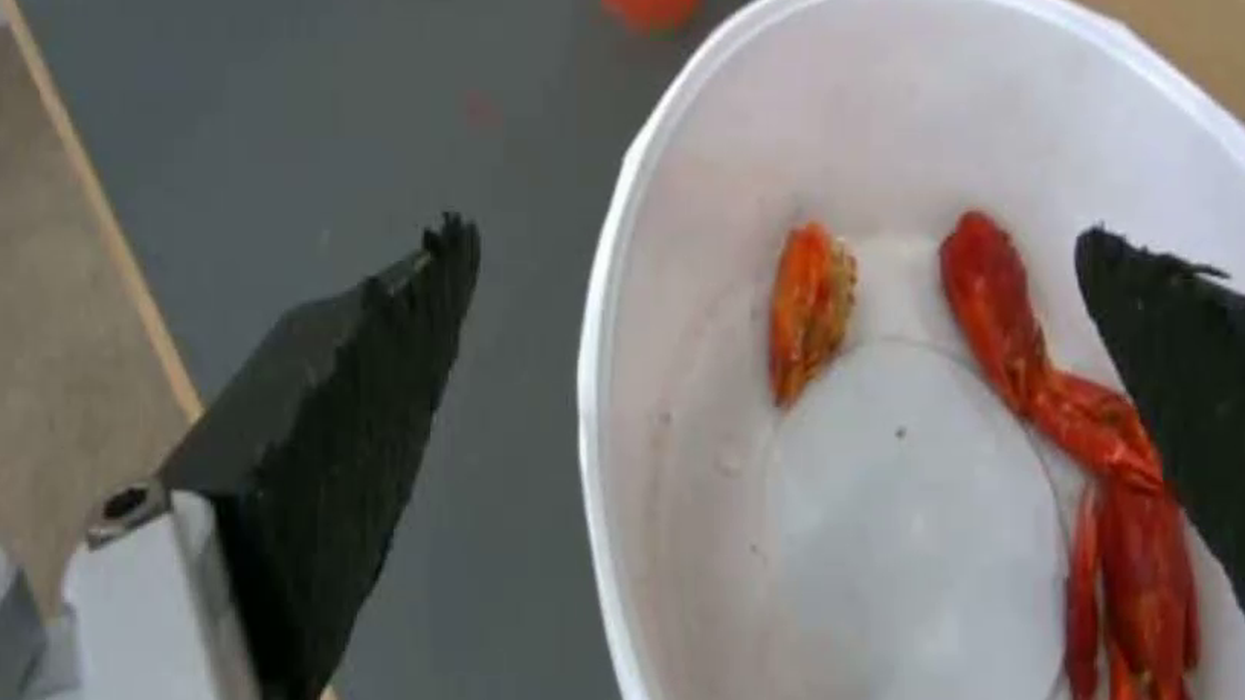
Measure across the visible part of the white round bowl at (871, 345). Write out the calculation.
True size ≈ 18.9 cm
Endpoints: (662, 101), (1064, 569)
Size in the image = √((1064 - 662)² + (569 - 101)²) = 617 px
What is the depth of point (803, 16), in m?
0.242
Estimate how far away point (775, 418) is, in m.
0.273
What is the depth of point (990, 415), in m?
0.284
